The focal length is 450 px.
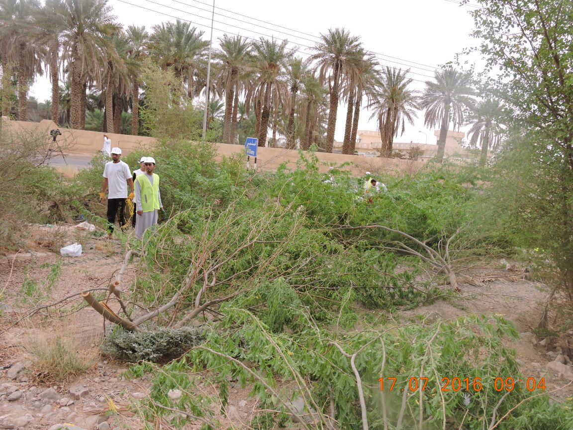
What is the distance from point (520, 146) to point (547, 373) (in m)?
2.14

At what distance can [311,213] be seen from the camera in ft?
21.9

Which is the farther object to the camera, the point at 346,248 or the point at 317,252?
the point at 346,248

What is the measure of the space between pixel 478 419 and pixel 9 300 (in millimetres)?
4579

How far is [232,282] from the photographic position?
426 cm

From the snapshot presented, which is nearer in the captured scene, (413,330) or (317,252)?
(413,330)

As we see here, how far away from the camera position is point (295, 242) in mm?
4777

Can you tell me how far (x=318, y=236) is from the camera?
17.6 ft

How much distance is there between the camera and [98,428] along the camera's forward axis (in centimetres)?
284

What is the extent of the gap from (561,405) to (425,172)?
10.2 meters

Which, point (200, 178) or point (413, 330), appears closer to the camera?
point (413, 330)

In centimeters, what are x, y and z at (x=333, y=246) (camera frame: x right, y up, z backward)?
(55, -37, -532)

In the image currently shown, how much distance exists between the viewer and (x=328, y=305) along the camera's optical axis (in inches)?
184

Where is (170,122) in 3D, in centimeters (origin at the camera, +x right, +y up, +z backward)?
(-390, 311, -1520)

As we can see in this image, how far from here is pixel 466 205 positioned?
623cm

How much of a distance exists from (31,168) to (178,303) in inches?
164

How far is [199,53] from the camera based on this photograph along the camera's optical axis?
3172 cm

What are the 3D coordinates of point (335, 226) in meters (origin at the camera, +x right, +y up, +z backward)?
(0.73, -0.17, -6.75)

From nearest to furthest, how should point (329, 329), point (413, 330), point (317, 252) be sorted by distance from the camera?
point (413, 330)
point (329, 329)
point (317, 252)

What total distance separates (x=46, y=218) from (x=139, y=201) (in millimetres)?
1970

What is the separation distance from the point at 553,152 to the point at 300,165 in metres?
3.80

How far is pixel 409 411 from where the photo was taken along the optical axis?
8.05 ft

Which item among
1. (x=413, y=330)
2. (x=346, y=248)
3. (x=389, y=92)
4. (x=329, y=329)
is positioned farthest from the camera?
(x=389, y=92)
